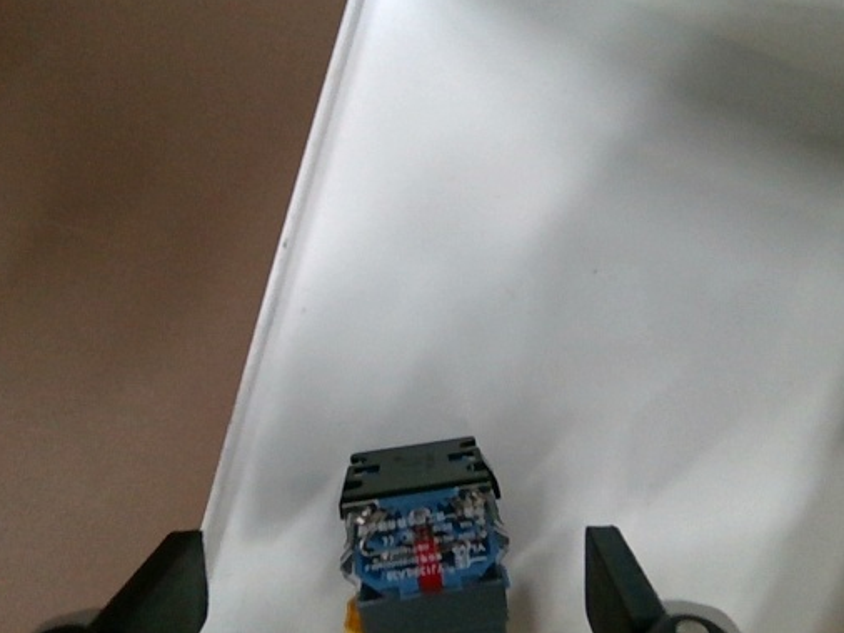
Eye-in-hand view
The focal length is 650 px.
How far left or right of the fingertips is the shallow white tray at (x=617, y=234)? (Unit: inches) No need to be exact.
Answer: right: 2
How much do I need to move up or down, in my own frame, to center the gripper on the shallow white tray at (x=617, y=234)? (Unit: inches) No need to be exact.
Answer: up: 3
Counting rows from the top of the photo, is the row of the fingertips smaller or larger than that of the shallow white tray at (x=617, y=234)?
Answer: larger
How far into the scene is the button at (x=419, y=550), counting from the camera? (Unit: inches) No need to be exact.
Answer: 6
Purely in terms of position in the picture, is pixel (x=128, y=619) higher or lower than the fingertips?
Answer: lower
